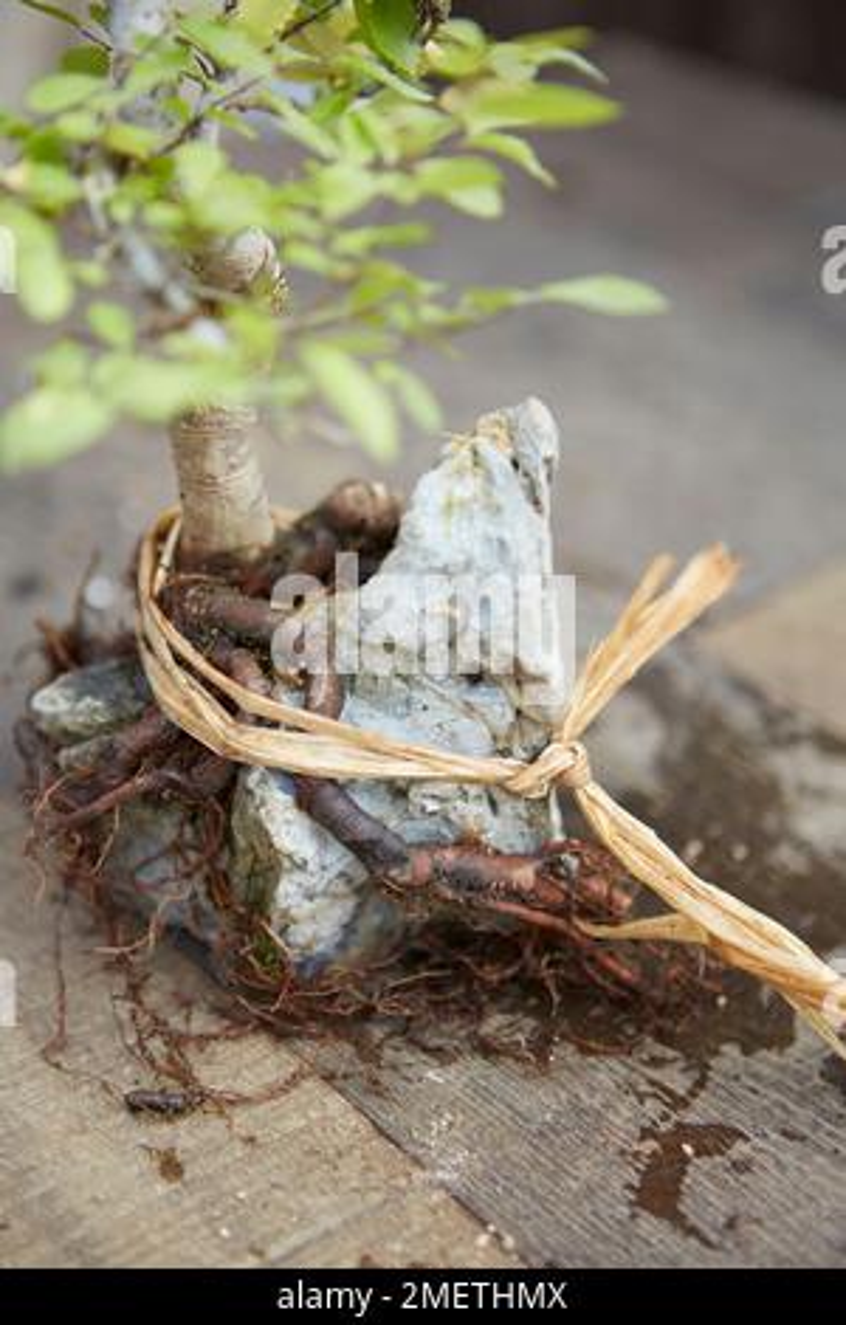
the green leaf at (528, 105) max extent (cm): 3.6
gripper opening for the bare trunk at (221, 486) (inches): 0.8
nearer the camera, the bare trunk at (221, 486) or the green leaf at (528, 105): green leaf
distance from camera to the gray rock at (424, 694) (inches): 23.8
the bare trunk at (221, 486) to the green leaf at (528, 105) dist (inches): 5.9
